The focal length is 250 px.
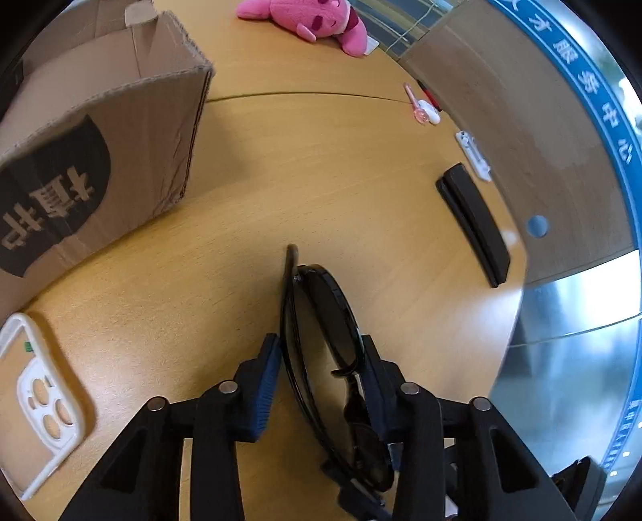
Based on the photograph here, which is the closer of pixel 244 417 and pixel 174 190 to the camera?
pixel 244 417

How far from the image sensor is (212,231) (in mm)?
129

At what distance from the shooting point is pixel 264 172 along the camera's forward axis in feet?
0.51

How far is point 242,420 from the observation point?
6.5cm

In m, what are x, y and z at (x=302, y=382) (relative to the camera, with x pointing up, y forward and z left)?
(-0.060, 0.129, 0.009)

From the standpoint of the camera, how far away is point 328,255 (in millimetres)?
160

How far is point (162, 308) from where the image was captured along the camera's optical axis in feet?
0.35

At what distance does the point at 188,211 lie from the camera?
0.12 m

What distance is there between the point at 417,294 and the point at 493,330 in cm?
16.0

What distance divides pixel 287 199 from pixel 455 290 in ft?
0.60

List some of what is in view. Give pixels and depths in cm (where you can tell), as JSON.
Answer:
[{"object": "wooden table", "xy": [305, 168], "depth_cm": 17.2}, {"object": "pink plush toy", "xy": [312, 19]}, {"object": "open cardboard box", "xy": [119, 132]}, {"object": "white phone case", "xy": [37, 397]}, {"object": "black glasses case", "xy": [473, 221]}, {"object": "small white clip", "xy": [473, 154], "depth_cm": 37.0}]

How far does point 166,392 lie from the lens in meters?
0.10

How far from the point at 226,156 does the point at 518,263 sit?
1.682 feet

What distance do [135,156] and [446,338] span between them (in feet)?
0.83

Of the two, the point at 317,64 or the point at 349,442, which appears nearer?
the point at 349,442

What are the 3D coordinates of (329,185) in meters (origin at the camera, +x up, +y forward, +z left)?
(0.068, 0.178, -0.009)

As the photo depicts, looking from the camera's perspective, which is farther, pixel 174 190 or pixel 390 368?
pixel 174 190

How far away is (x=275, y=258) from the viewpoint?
143mm
